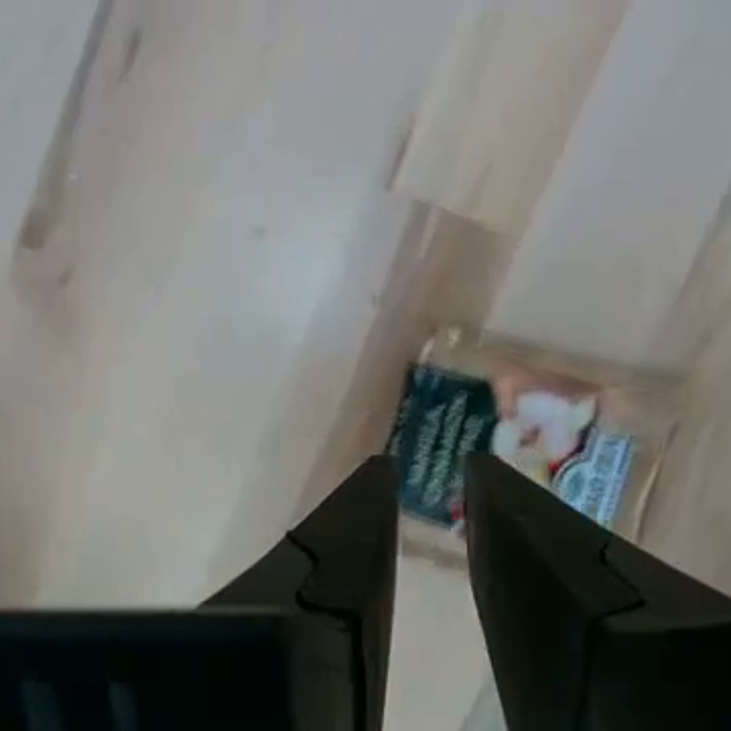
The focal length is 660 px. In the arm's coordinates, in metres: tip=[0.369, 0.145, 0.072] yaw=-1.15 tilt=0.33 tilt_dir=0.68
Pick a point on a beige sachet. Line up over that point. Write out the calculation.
Beige sachet: pixel (518, 445)
Spot straight below the gripper: (435, 435)
Offset right in the picture: about 0.022 m
Offset up in the picture: about -0.003 m
Picture right, in the arm's axes = (cos(yaw), sin(yaw)) = (cos(-1.15), sin(-1.15)) = (0.408, -0.913)
Picture up, in the arm's axes = (-sin(yaw), cos(yaw)) = (0.913, 0.408)
Move = offset right * picture right + offset up * picture up = 0.022 * (0.408, -0.913) + (-0.003) * (0.913, 0.408) = (0.006, -0.021) m
New position = tip + move = (0.369, 0.145) + (0.006, -0.021) = (0.375, 0.124) m
Length of the move = sqrt(0.006^2 + (-0.021)^2) = 0.022 m
Lined up to begin with (within 0.02 m)? 0.022 >= 0.02, so no
